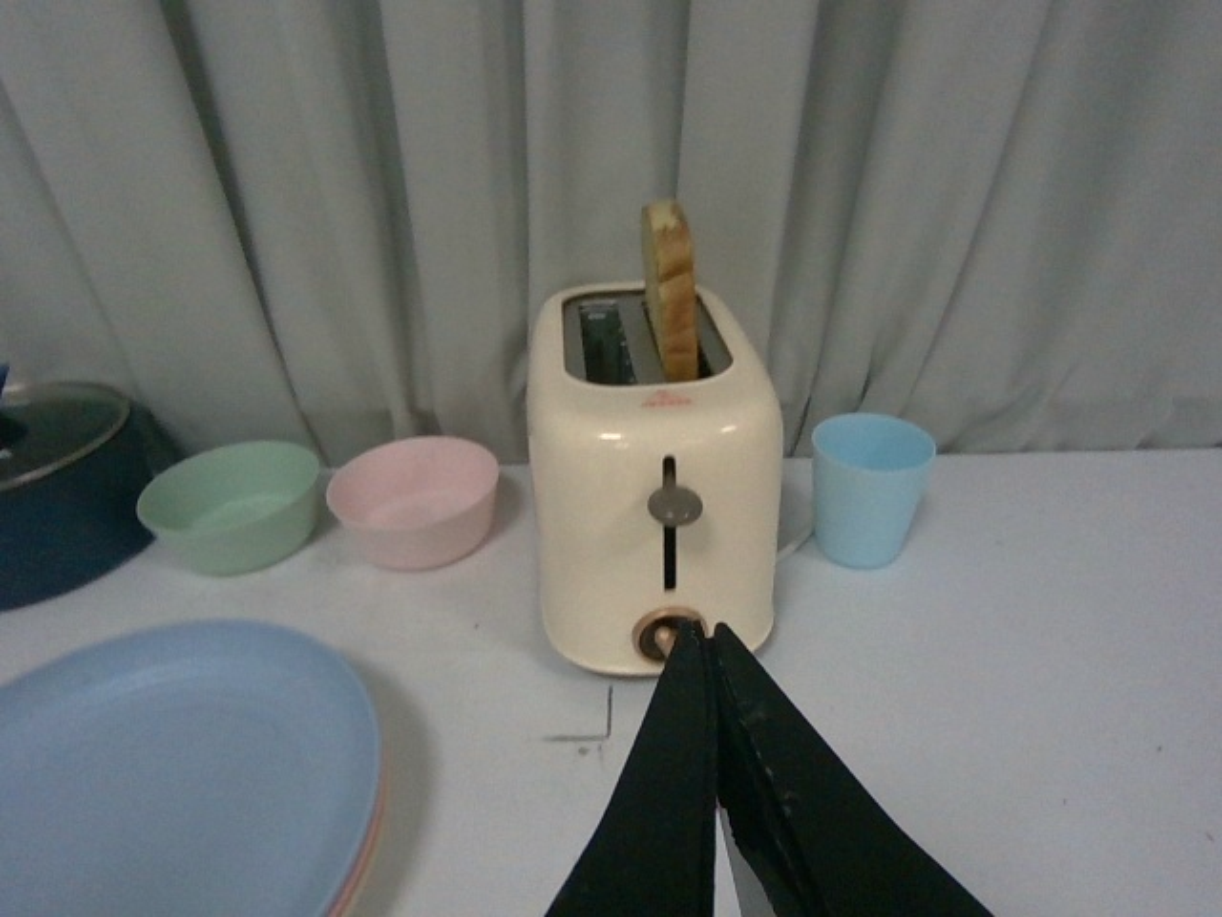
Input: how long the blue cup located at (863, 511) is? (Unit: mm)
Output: 103 mm end to end.
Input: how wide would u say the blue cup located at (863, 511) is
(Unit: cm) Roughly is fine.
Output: 7 cm, roughly.
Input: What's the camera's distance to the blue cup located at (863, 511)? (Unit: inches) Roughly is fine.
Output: It's roughly 19 in from the lens.
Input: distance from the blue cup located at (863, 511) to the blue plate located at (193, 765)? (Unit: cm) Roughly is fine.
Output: It comes to 40 cm.
